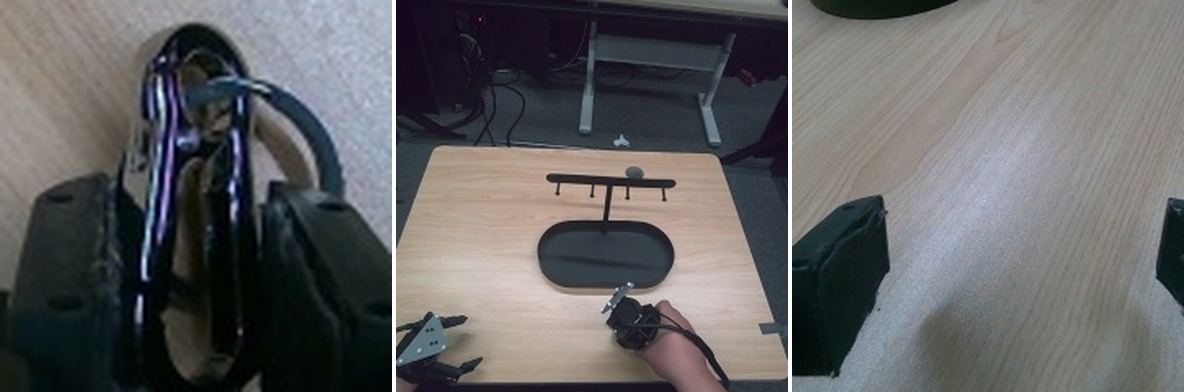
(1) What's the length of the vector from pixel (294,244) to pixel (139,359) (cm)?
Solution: 2 centimeters
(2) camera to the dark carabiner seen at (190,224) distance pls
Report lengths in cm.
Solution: 10 centimeters
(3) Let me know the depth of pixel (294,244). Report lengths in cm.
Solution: 9 centimeters
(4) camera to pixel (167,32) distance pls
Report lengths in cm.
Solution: 11 centimeters
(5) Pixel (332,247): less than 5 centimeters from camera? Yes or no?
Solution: no
